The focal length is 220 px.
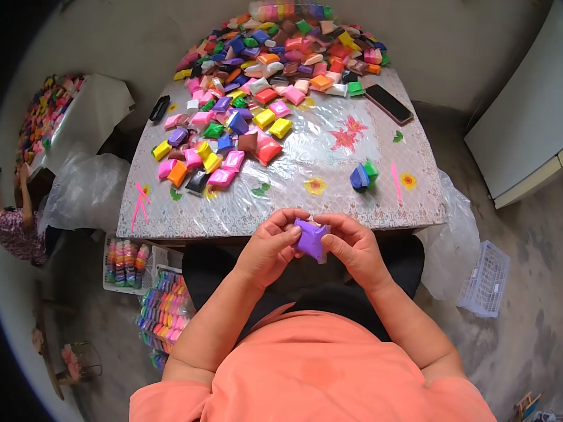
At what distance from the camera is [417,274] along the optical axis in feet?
1.576

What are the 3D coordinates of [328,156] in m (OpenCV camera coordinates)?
(0.112, -0.134, 0.510)

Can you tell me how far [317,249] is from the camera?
0.291 meters

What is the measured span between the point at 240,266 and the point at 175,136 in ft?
1.478

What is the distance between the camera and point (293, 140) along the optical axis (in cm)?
53.9

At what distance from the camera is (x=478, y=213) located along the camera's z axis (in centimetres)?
111.8

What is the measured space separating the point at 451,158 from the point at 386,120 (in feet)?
4.497

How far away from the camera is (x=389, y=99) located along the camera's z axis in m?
0.550

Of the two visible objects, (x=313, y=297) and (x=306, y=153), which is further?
(x=306, y=153)

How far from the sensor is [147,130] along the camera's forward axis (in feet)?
2.105

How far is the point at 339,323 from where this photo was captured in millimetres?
294

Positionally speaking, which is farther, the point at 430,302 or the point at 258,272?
the point at 430,302

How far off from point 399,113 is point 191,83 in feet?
2.400

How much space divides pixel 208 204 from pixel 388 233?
0.498 meters

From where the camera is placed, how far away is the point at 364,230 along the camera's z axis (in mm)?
290

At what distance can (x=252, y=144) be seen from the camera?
50.4 cm

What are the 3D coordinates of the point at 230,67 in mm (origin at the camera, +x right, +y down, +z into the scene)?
(-183, -461, 579)

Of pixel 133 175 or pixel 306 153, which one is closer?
pixel 306 153

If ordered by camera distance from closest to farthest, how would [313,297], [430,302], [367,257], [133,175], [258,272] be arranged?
1. [367,257]
2. [258,272]
3. [313,297]
4. [133,175]
5. [430,302]

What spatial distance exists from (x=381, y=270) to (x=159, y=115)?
82.2 centimetres

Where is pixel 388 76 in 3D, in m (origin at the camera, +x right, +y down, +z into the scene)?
(0.374, -0.506, 0.619)

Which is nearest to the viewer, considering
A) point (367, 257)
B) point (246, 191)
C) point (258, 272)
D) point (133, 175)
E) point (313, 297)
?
point (367, 257)

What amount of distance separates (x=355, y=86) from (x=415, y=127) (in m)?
0.225
